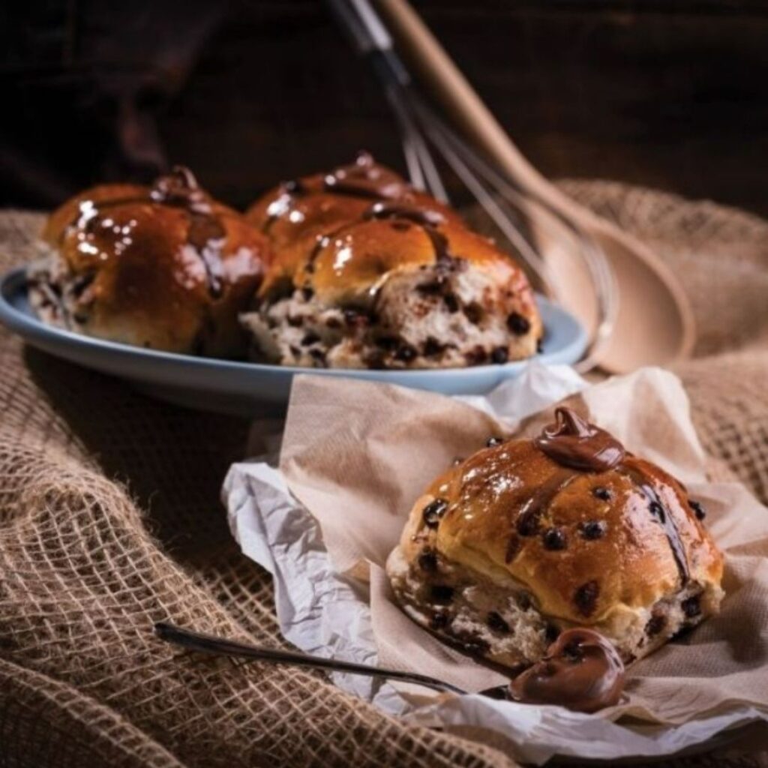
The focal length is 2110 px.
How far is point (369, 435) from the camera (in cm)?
62.6
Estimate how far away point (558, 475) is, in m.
0.559
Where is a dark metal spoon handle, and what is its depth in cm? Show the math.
Position in the image: (288, 656)
Endpoints: (154, 631), (463, 691)
Size in pixels = √((463 - 154)² + (691 - 631)²) = 315 px
Actual size ≈ 7.9 cm
Distance from the camera = focal length × actual size / size in pixels = 2110 × 7.9 / 315 = 52.9 cm
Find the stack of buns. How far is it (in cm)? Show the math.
Position in the image: (286, 276)
Endpoints: (44, 256), (532, 295)
Size in pixels = √((532 - 44)² + (295 - 256)²) = 490 px
Actual size ≈ 16.0 cm
Distance from the camera = focal length × actual size / size in pixels = 2110 × 16.0 / 490 = 68.9 cm
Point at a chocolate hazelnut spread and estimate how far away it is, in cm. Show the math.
Position in the image: (574, 673)
Endpoints: (509, 691), (621, 661)
Size in pixels = √((621 - 509)² + (691 - 661)²) = 116 px
Actual size ≈ 2.8 cm
Distance from the camera = focal length × actual size / size in pixels = 2110 × 2.8 / 116 = 50.9 cm
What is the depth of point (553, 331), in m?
0.747
